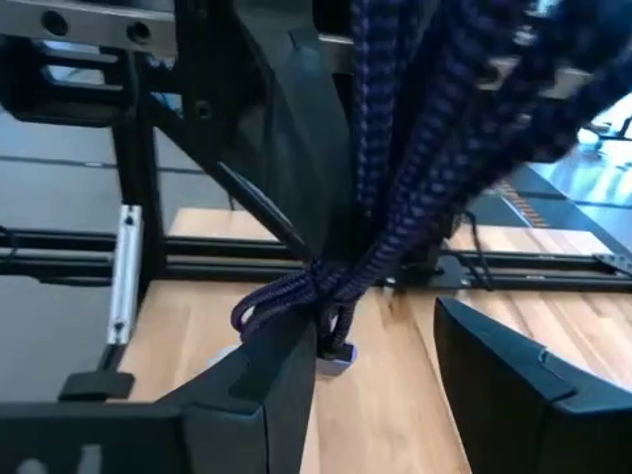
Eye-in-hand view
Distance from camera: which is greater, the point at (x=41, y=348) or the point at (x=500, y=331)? the point at (x=41, y=348)
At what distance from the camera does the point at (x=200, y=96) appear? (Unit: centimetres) 12.7 centimeters
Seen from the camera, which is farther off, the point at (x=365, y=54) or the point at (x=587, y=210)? the point at (x=587, y=210)
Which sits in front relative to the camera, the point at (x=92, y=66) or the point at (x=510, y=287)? the point at (x=92, y=66)
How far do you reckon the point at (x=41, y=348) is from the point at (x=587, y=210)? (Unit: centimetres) 293.4 centimeters
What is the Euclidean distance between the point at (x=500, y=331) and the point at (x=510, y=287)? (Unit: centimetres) 60.4 centimeters
